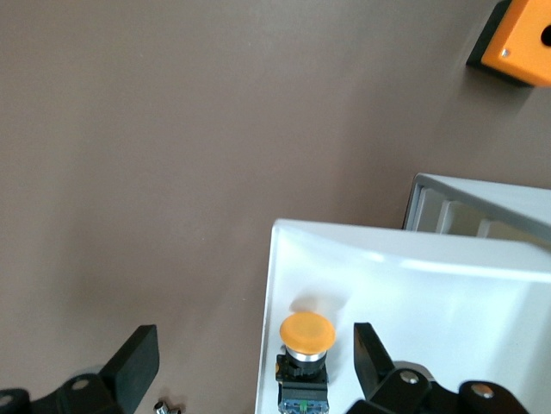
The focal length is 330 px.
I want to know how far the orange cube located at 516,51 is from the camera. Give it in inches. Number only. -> 13.0
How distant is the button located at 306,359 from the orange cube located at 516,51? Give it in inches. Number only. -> 14.0
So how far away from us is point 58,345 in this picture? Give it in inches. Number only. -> 20.4
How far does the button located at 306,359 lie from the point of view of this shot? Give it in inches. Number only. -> 8.7
